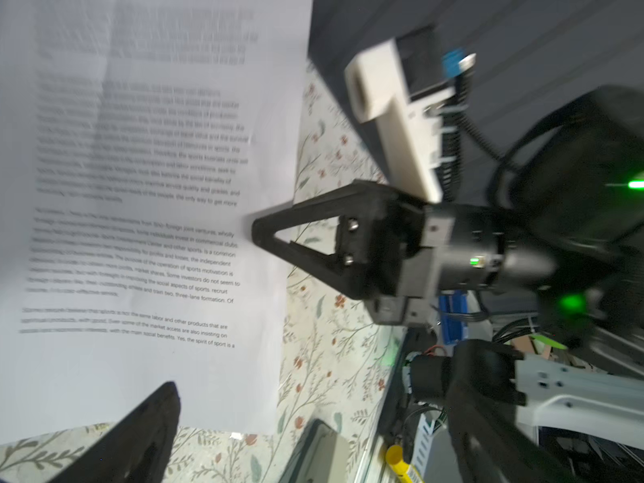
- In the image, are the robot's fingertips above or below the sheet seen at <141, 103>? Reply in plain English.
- The robot's fingertips appear below the sheet seen at <141, 103> in the image.
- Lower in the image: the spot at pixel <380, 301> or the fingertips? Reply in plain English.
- The fingertips are lower in the image.
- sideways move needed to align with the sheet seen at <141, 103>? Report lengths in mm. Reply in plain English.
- Measured left/right from the fingertips, the sheet seen at <141, 103> sits 106 millimeters left.
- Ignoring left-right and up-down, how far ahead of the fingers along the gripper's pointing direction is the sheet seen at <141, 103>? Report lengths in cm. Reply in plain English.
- The remaining forward travel before the fingers are even with the sheet seen at <141, 103> is 13.0 centimeters.
